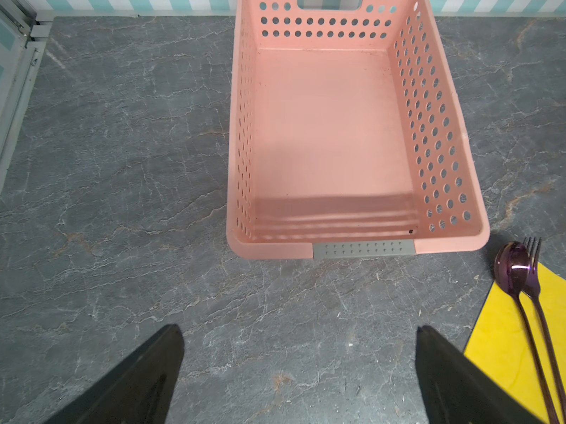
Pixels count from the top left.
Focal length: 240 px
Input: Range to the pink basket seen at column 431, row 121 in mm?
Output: It's about 246 mm away.
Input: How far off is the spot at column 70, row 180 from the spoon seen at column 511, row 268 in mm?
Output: Approximately 494 mm.
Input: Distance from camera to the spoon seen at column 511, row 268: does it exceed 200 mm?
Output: yes
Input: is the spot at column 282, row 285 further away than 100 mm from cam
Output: yes
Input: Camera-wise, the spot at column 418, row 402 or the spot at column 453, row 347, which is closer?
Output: The spot at column 453, row 347, it seems.
